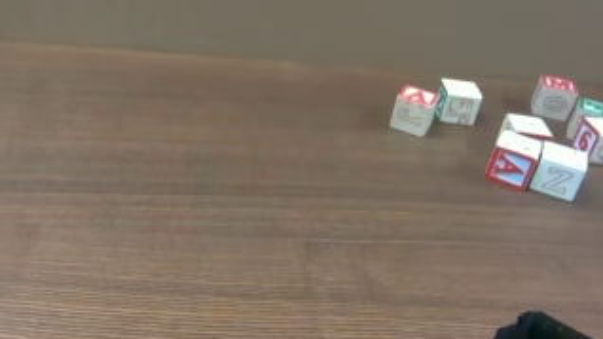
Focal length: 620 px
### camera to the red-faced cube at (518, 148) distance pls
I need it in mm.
About 449 mm.

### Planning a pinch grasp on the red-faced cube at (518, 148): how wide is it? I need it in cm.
About 3.1 cm.

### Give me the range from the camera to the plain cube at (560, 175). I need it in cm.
About 44.1 cm.

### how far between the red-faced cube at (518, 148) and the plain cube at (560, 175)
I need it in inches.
About 1.3 in.

